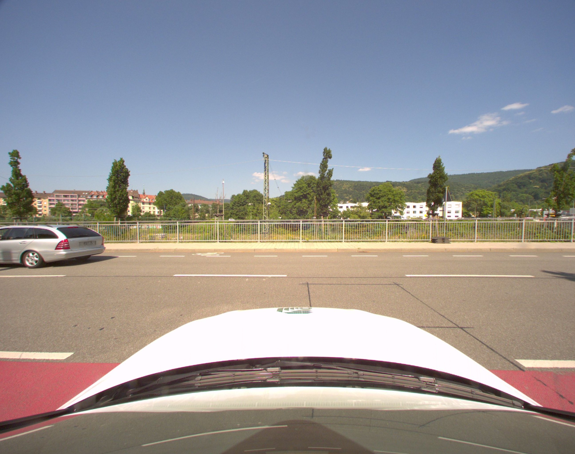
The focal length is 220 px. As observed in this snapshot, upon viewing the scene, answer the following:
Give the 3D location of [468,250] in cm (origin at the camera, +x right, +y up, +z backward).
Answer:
(788, -109, -958)

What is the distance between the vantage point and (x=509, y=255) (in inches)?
317

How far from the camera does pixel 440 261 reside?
6986 millimetres

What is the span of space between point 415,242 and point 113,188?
18958 mm

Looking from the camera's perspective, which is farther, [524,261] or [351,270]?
[524,261]

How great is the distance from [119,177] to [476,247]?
2125cm

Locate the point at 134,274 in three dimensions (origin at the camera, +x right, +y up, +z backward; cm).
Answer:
(-405, -125, -555)

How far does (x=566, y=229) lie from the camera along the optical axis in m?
11.8

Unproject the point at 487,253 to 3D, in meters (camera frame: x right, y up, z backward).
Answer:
(7.82, -1.11, -8.59)

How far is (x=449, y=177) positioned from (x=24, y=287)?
18.2 metres

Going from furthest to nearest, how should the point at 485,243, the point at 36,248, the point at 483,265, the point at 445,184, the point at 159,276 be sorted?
the point at 445,184, the point at 485,243, the point at 36,248, the point at 483,265, the point at 159,276

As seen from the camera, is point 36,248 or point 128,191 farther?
point 128,191

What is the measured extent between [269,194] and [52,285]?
77.4 feet

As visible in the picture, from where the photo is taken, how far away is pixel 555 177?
1306 centimetres

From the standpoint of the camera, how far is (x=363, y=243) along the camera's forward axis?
1100 cm

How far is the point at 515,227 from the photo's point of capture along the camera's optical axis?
11904 mm

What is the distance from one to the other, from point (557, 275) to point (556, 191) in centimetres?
1309

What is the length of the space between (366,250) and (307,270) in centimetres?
506

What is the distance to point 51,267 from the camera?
6.58m

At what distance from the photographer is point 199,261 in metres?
7.41

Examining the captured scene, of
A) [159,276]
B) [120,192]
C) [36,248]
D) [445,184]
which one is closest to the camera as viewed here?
[159,276]

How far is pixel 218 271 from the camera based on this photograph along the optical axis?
5730mm

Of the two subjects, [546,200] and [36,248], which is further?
[546,200]
